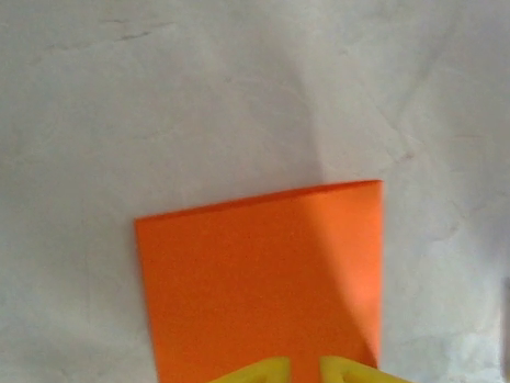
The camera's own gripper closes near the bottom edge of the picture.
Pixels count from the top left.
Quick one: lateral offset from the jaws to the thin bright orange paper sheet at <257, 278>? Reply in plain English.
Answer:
I need to move sideways to line up with the thin bright orange paper sheet at <257, 278>, and the move is 1.6 centimeters to the left.
